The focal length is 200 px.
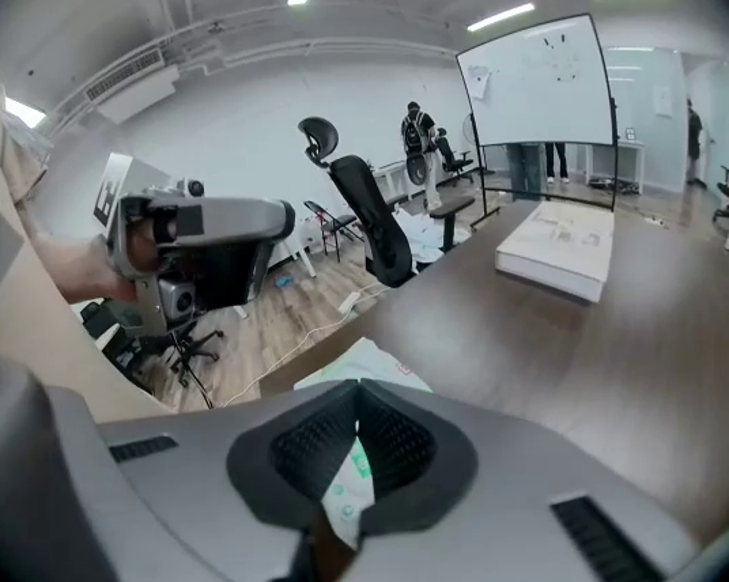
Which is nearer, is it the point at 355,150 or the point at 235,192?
the point at 235,192

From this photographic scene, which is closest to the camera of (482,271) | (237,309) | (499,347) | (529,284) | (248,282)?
(248,282)

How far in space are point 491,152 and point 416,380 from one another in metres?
5.473

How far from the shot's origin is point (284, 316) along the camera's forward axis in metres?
1.854

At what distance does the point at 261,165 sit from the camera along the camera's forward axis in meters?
2.326

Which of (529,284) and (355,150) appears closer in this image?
(529,284)

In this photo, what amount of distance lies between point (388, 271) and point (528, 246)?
791mm

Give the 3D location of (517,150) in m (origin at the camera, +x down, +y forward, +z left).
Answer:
(-1.423, 1.557, -1.585)

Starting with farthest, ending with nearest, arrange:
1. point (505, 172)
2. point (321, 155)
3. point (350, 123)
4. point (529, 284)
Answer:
point (505, 172) → point (350, 123) → point (321, 155) → point (529, 284)

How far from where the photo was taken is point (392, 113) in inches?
114.26

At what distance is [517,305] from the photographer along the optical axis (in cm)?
25.2

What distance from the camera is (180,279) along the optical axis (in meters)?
0.146

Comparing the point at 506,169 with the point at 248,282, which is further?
the point at 506,169

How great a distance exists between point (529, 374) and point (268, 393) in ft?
1.088

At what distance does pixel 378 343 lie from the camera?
287 millimetres

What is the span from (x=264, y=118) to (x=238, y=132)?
0.403m

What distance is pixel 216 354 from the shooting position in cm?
162.3

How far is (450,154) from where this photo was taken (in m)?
3.371

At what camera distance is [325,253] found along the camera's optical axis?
9.128 feet

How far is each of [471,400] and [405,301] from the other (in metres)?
0.185

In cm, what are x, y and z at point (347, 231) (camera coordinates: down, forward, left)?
(-87.4, 294.4, 24.9)

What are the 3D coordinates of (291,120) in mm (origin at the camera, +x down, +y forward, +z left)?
(-2401, 2265, 1020)

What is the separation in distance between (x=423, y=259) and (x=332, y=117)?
3.014 metres
